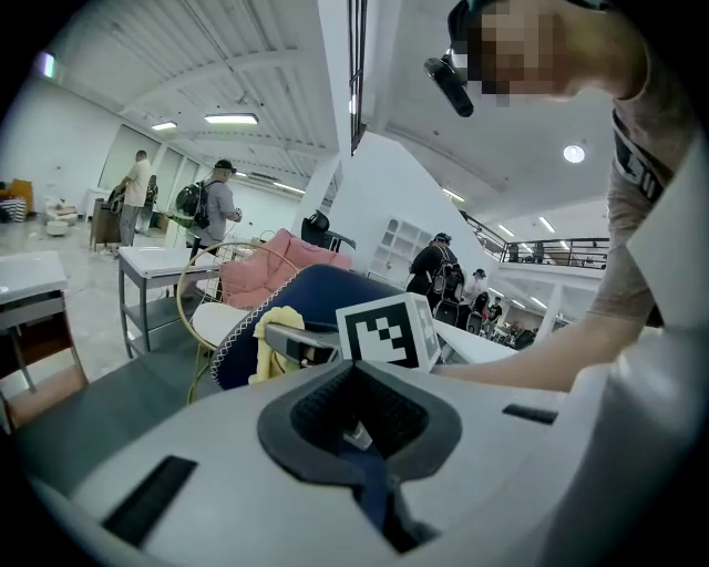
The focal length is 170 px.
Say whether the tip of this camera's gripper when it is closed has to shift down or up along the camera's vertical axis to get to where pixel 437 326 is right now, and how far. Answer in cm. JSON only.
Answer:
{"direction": "down", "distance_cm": 11.4}

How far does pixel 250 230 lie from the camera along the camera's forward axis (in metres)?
5.299

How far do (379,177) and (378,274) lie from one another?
2.049m

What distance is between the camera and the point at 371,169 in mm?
3152

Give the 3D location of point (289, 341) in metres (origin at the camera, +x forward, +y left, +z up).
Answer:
(0.165, 0.067, -0.065)

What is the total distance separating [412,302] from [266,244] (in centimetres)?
127.0

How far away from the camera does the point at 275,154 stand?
3308mm

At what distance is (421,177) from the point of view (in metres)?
3.195

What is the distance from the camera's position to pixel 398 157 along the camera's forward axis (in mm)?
3146

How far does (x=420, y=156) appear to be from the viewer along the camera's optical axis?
604.0 cm

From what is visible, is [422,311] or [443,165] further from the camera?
[443,165]

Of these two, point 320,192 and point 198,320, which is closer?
point 198,320

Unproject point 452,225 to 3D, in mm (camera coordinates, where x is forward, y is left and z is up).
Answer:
(3337, -2233, 1246)

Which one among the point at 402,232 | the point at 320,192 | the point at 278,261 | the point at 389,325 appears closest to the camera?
the point at 389,325

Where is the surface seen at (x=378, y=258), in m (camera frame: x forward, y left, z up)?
(3.163, -0.482, 0.424)

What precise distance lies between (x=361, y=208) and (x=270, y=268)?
2.577 m

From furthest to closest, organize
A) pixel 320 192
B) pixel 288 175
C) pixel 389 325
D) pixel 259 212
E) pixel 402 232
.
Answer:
pixel 259 212
pixel 288 175
pixel 402 232
pixel 320 192
pixel 389 325

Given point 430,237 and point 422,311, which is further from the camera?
point 430,237

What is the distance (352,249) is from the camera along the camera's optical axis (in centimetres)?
217.7

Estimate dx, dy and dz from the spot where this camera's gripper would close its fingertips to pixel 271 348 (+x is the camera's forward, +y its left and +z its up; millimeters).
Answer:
(74, 107, -29)

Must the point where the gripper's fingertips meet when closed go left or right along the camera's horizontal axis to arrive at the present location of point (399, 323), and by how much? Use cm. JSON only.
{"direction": "right", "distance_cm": 2.8}

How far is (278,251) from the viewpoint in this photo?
1.189 meters

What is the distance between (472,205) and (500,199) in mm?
1783

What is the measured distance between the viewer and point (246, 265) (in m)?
0.832

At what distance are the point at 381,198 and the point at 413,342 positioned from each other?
354.7cm

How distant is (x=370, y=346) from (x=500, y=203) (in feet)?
30.699

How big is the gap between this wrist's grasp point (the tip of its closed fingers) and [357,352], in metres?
0.017
